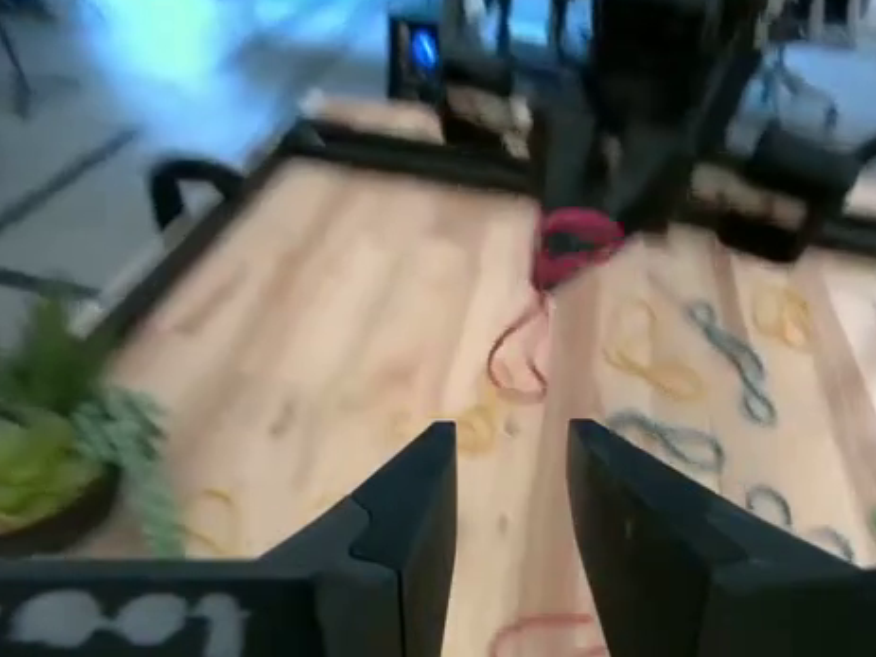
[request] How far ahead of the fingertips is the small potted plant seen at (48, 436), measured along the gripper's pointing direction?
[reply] 6.9 in.
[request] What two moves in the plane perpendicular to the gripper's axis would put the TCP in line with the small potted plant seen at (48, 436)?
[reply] 8.7 in to the left, 3.7 in down.
